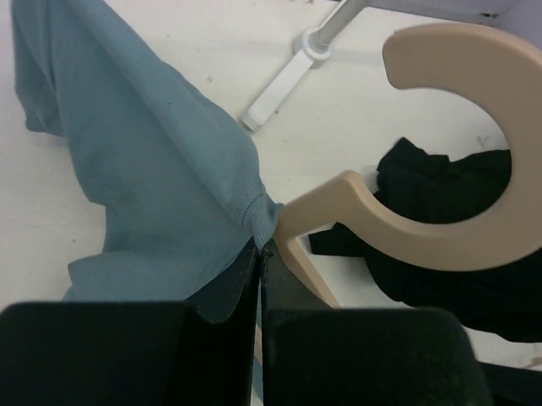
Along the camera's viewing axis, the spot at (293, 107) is 51 centimetres out.
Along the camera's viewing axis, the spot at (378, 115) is 57 centimetres out.
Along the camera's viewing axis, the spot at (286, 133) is 50 centimetres out.
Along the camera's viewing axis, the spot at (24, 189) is 38 centimetres out.
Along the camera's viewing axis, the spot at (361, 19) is 58 centimetres out.
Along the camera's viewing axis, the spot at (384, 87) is 58 centimetres out.
